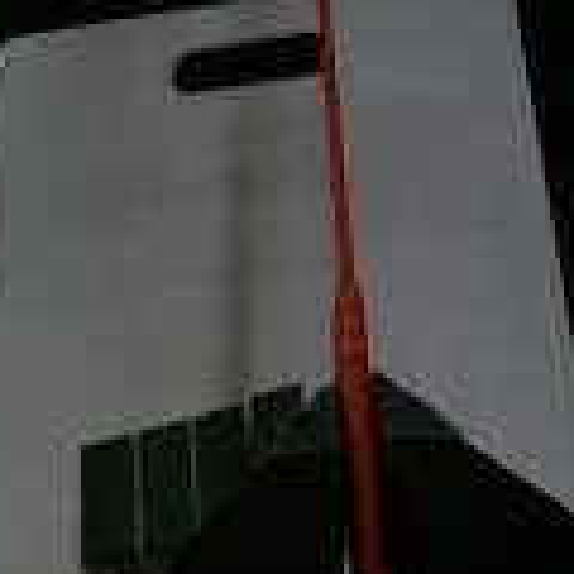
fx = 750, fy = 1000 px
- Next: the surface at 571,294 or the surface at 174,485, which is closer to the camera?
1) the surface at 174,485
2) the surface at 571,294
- 1) the surface at 174,485
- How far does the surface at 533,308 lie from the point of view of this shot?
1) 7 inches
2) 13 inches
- 2) 13 inches
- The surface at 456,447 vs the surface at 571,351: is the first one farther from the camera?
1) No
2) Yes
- 1) No
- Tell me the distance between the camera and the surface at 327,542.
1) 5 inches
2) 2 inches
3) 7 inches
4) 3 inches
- 4) 3 inches
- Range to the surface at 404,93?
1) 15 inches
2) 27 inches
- 1) 15 inches
